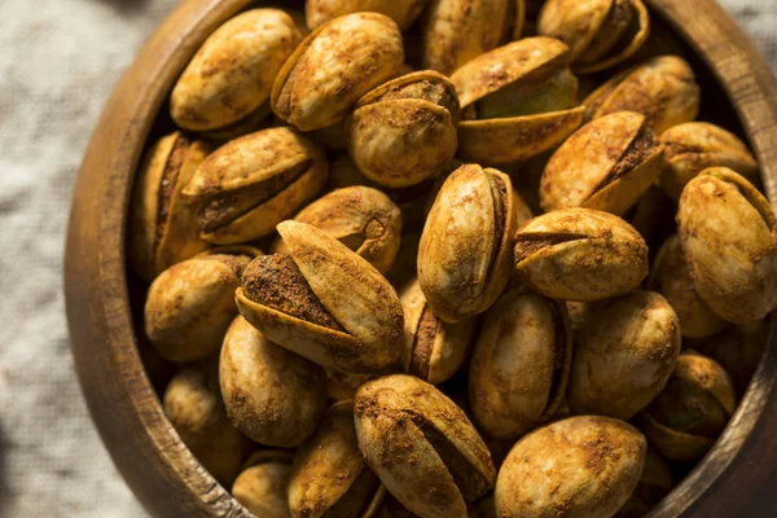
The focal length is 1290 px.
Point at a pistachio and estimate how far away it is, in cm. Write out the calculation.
Location: (323, 302)
Opposite edges: (255, 260), (399, 351)
Span in the image = √((399 − 255)² + (351 − 260)²) = 170 px
True span ≈ 1.9 cm
Depth = focal length × true span / span in the image = 1290 × 1.9 / 170 = 14.4 cm
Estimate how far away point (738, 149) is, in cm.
15.8
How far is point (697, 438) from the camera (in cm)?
15.2
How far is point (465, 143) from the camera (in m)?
0.16
